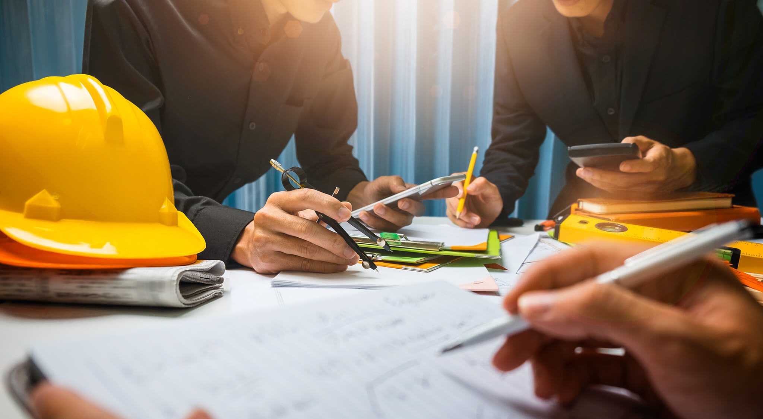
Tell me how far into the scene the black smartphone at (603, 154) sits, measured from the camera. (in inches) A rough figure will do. About 29 in.
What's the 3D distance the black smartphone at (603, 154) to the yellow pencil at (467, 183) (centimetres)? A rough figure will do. Approximately 23 cm.
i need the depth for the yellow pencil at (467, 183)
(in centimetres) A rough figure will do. Roughly 86 cm from the viewpoint.
